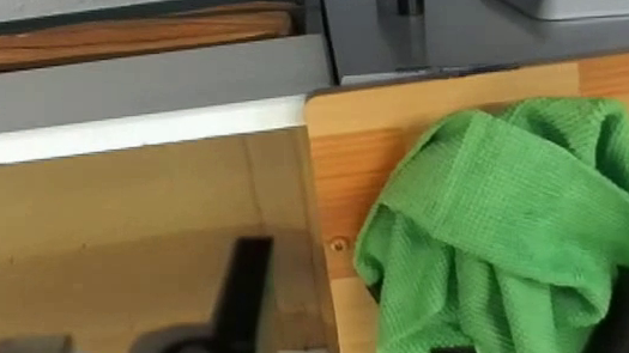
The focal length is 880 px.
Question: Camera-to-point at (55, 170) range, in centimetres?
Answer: 43.6

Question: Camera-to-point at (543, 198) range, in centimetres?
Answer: 29.0

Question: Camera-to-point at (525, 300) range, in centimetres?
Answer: 29.2

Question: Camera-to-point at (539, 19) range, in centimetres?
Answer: 41.9

